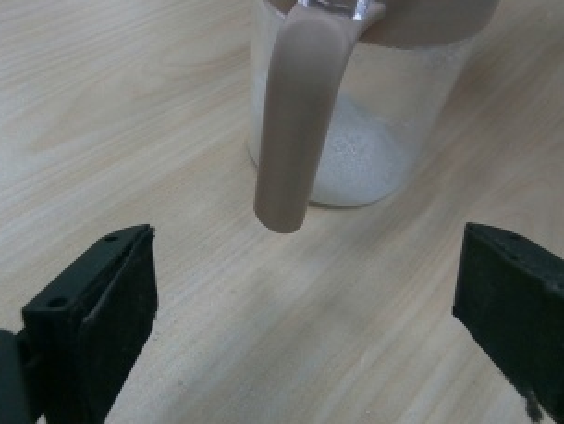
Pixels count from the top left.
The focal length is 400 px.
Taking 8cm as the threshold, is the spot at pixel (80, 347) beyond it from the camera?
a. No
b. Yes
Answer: a
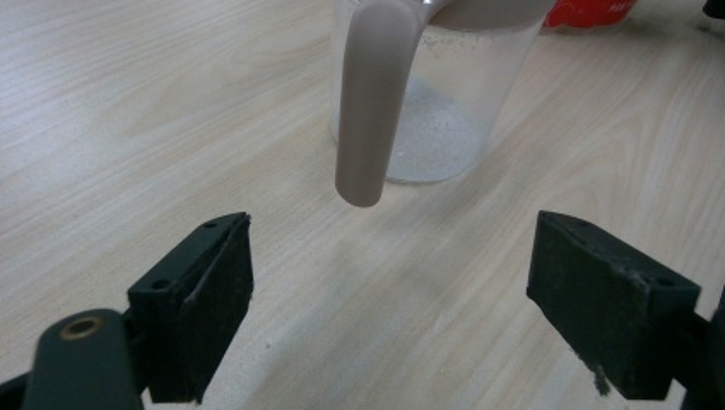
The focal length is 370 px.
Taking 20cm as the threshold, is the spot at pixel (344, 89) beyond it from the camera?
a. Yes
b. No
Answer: b
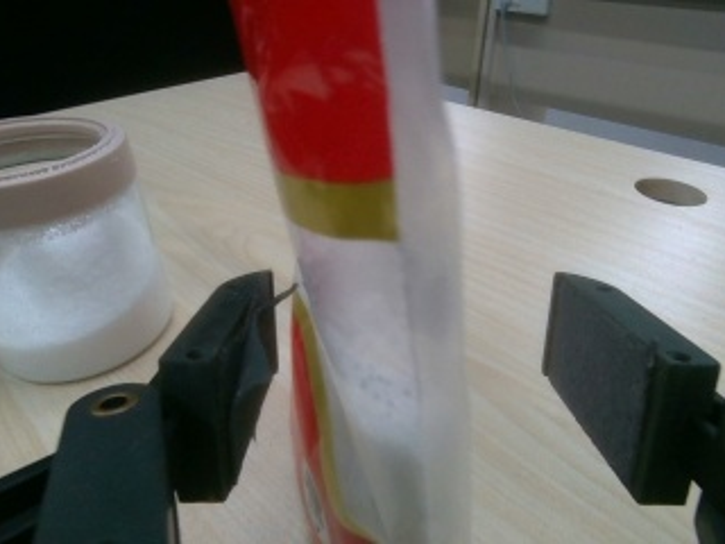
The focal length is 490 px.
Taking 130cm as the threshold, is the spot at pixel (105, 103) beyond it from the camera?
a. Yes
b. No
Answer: b
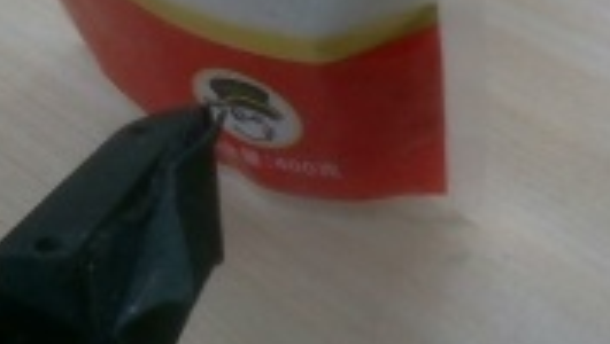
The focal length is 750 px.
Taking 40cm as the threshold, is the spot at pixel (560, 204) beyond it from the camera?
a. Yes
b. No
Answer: b
